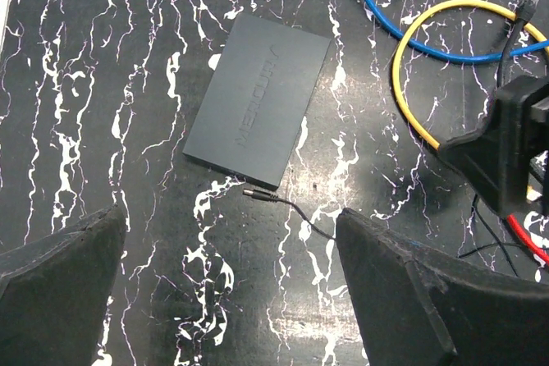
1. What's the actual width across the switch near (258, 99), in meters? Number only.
0.099
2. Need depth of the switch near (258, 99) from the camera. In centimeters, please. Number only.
34.7
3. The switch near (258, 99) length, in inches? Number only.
6.3
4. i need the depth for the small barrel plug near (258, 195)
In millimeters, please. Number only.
357
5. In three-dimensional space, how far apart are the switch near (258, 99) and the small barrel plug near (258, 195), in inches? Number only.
3.7
